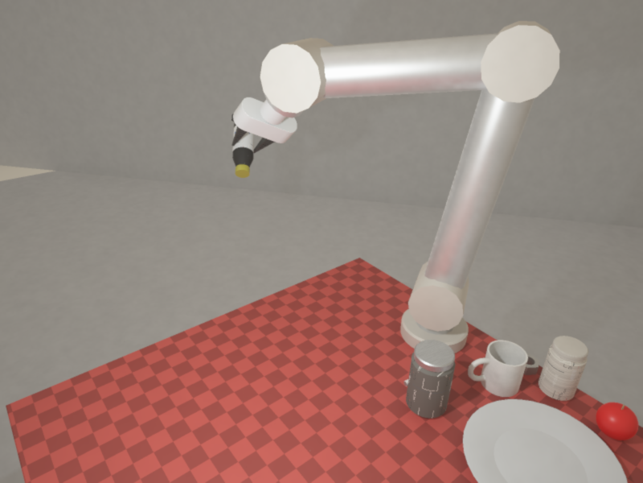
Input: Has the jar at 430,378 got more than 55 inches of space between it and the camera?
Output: No.
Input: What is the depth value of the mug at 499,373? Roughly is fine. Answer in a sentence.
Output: Judging by eye, the mug at 499,373 is 34 inches from the camera.
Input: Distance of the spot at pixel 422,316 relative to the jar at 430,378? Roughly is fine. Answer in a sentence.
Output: The real-world distance between the jar at 430,378 and the spot at pixel 422,316 is approximately 7 inches.
